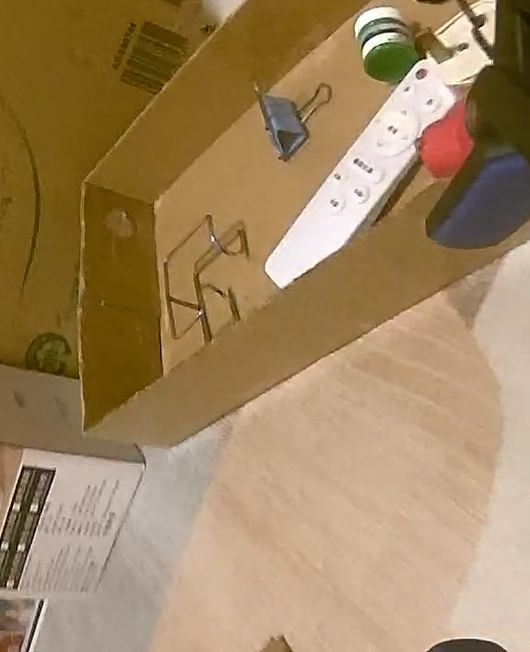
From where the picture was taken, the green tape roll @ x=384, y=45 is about 33.7 centimetres away.
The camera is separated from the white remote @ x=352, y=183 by 34.6 centimetres.
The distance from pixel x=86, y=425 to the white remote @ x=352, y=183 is 21.5 centimetres.
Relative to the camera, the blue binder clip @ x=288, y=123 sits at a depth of 41.2 centimetres.
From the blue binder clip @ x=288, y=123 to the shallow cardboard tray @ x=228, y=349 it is 16.3 centimetres.
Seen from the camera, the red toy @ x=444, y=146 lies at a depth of 28.4 centimetres.
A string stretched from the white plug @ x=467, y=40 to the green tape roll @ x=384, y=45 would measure 5.3 centimetres.
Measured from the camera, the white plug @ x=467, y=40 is 29.7 centimetres away.
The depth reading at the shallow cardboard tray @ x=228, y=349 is 32.9 centimetres.
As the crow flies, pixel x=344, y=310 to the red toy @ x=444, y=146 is 8.8 centimetres.
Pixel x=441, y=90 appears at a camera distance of 32.1 centimetres.
